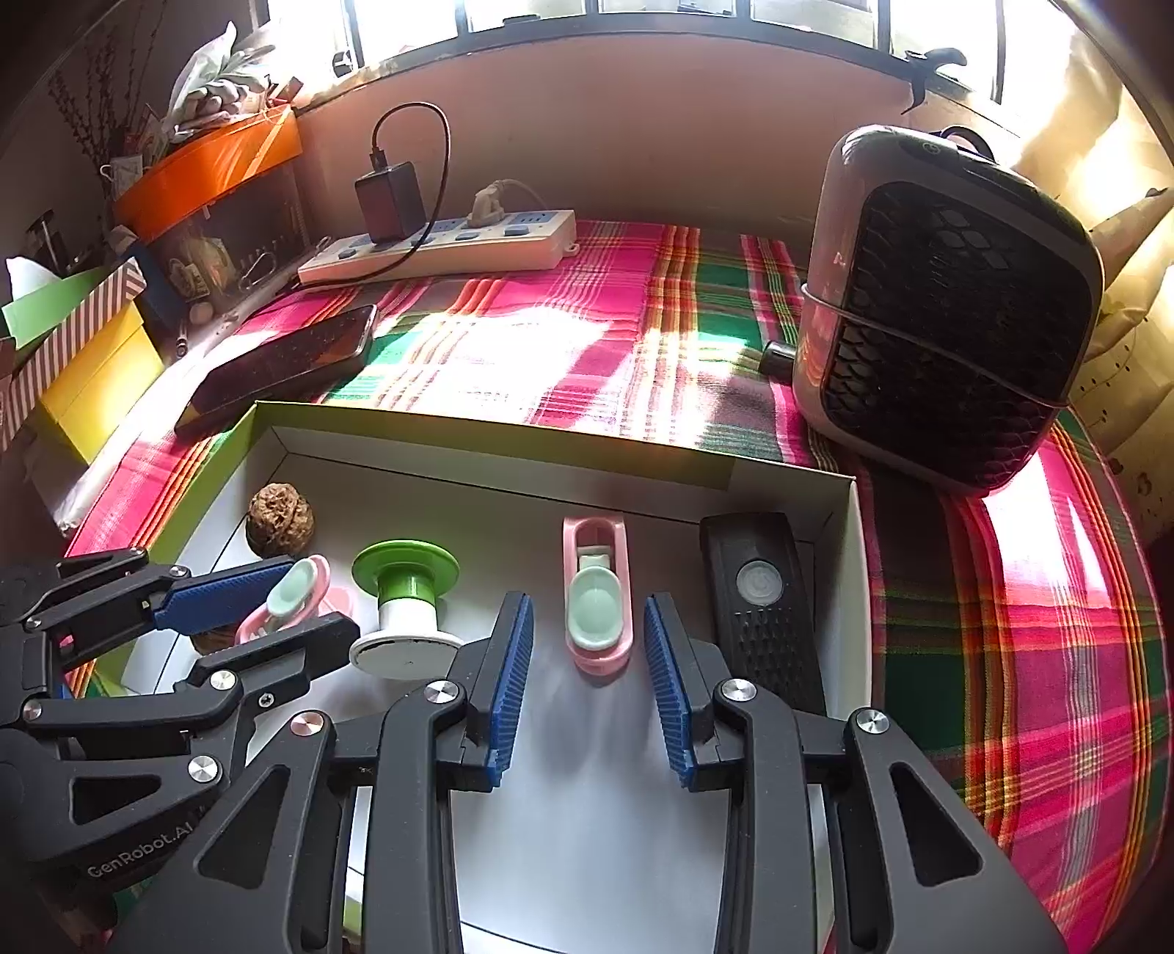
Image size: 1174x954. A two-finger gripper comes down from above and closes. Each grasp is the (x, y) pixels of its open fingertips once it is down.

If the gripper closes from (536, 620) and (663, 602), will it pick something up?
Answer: Yes

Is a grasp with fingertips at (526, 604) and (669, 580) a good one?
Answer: Yes

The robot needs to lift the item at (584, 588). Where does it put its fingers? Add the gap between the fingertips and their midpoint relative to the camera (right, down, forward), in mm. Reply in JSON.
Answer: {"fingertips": [[531, 611], [666, 605]], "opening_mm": 40, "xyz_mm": [4, 34, 130]}

